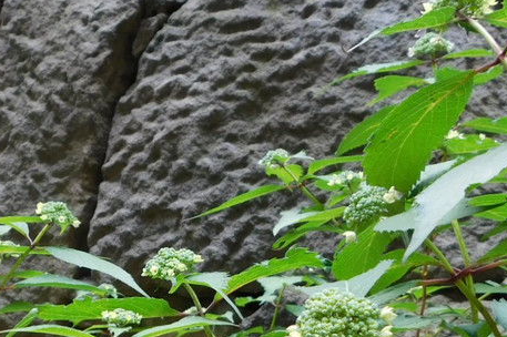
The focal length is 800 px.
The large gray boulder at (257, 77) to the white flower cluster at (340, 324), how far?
The 3D distance between the large gray boulder at (257, 77) and the white flower cluster at (340, 324) comes to 75.3 centimetres.
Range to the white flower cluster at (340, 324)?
The distance from the camera to the white flower cluster at (340, 324) is 40.2 centimetres.
